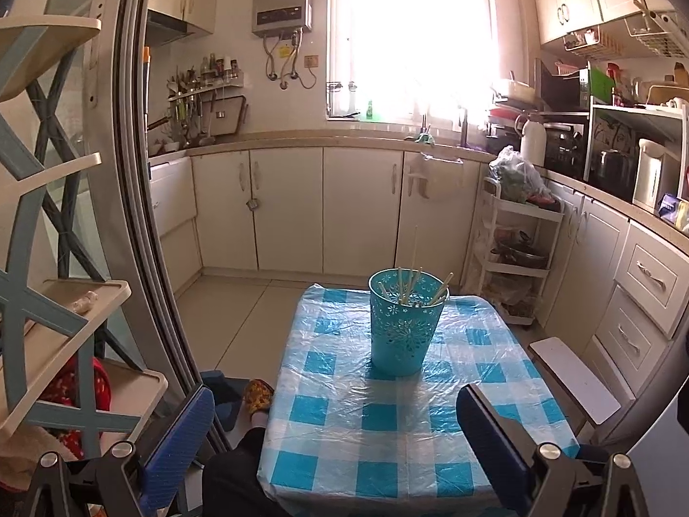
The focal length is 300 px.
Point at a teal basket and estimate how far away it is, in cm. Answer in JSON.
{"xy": [402, 331], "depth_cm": 46.4}
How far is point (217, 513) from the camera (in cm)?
28.7
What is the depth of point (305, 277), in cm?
164.2
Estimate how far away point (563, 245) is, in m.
1.008
